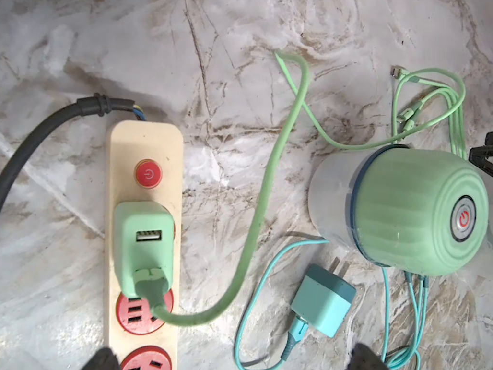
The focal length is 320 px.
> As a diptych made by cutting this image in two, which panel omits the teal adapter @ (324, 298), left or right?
left
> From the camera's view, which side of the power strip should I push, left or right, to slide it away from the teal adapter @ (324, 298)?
right
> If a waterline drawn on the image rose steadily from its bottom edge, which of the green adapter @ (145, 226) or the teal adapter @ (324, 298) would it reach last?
the green adapter
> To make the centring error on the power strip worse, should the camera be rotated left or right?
right
